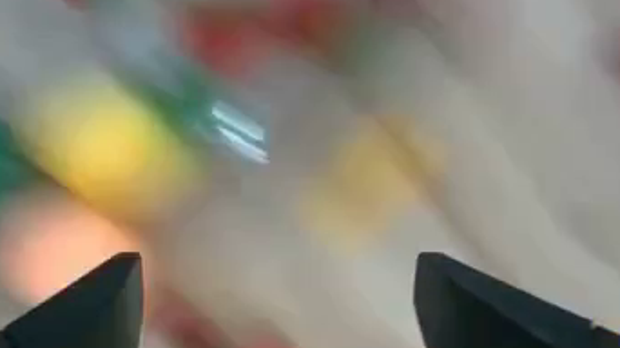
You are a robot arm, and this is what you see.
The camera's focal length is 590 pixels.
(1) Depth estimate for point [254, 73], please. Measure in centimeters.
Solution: Roughly 27.1 cm
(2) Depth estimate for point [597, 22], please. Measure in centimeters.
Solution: Roughly 26.8 cm
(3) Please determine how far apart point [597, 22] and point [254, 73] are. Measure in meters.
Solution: Roughly 0.149 m
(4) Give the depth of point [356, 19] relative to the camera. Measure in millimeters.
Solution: Roughly 269 mm
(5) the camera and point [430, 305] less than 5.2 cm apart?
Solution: No
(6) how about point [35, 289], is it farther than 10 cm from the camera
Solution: Yes
